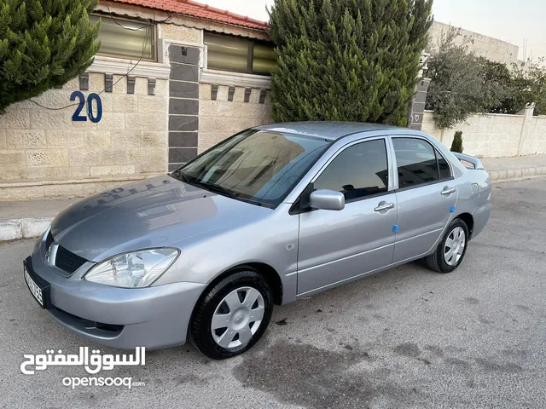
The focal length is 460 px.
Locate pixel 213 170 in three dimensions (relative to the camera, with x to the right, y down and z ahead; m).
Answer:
(-0.52, -0.30, 4.01)

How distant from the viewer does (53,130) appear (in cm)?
672

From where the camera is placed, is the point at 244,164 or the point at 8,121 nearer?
the point at 244,164

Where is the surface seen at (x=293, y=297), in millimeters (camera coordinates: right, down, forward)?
(156, 698, 3422)

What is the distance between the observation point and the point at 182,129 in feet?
26.0

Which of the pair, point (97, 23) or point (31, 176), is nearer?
point (97, 23)

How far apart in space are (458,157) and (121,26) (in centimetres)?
532

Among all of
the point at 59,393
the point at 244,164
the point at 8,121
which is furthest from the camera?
the point at 8,121

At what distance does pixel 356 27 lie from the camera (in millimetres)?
7828

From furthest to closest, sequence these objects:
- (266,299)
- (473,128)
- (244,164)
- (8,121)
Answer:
(473,128)
(8,121)
(244,164)
(266,299)

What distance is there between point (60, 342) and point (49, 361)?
199mm

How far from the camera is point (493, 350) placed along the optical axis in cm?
339

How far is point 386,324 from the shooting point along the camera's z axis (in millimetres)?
3723

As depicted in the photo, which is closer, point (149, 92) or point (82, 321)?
point (82, 321)

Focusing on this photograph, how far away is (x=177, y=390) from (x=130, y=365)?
1.40 feet

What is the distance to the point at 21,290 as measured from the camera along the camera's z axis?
3.92 meters

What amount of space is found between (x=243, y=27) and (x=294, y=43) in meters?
0.97

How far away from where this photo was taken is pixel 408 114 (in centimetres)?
1053

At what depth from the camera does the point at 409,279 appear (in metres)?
4.71

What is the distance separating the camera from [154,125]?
762 cm

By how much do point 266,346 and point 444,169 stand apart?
104 inches

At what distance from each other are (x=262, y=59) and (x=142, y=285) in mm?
6990

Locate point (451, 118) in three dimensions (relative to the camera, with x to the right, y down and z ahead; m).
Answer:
(4.91, -2.38, 12.57)
